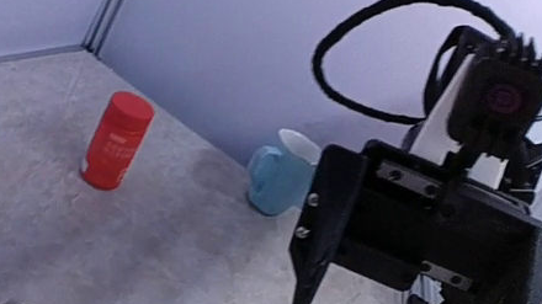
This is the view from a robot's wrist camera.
Input: From the camera's view, the pale blue cup is on which side of the red bottle seen at <127, 116>: left or right?
Output: right
Input: Taking horizontal pixel position as a number rising toward the right, does the red bottle seen at <127, 116> score higher than the pale blue cup?
Output: no
